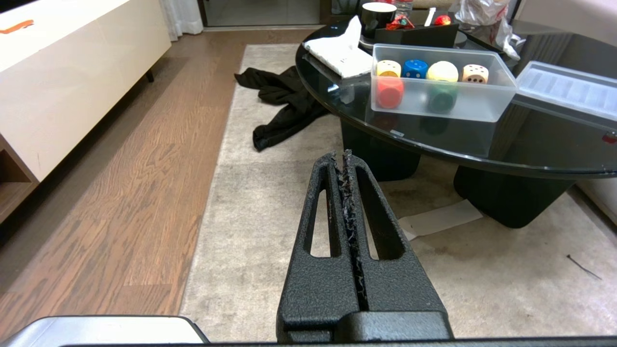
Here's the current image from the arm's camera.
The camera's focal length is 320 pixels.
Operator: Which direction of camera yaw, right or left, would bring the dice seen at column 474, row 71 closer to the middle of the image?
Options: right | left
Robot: right
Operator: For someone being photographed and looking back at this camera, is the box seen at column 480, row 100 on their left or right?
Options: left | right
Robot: left
